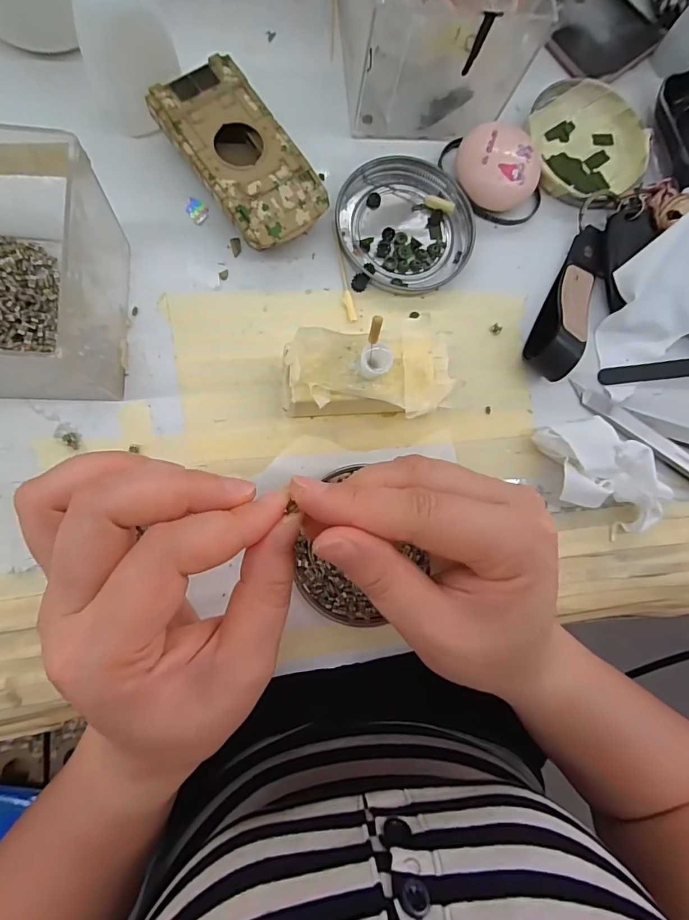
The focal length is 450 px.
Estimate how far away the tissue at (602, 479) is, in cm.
24.9
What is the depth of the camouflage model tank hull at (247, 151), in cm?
24.0
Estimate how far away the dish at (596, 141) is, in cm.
28.1
